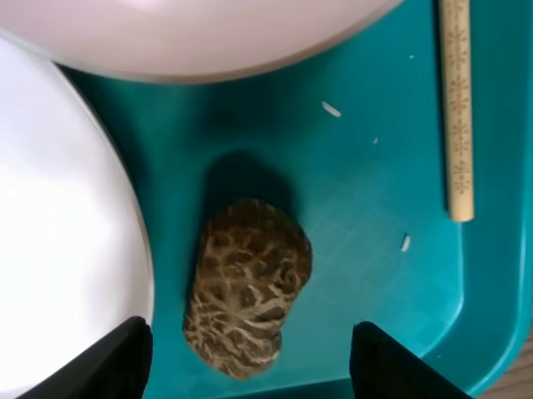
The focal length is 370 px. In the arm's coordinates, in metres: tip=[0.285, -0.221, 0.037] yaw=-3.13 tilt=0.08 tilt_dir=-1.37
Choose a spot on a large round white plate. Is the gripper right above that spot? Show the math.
Large round white plate: at (17, 261)
Spot straight below the gripper: (250, 304)
Offset right in the picture ~ -0.079 m
Offset up in the picture ~ 0.002 m
Picture right, in the arm's axes = (cos(yaw), sin(yaw)) = (cos(-3.13), sin(-3.13)) = (-1.000, -0.012)
Picture up, in the arm's axes = (-sin(yaw), cos(yaw)) = (0.012, -1.000)
Move = offset right * picture right + offset up * picture up = -0.079 * (-1.000, -0.012) + 0.002 * (0.012, -1.000) = (0.079, -0.001) m
Target = tip + move = (0.285, -0.221) + (0.079, -0.001) = (0.364, -0.222) m
Length of the move = sqrt(0.079**2 + (-0.001)**2) = 0.079 m
Lined up (within 0.02 m)? 0.079 >= 0.02, so no
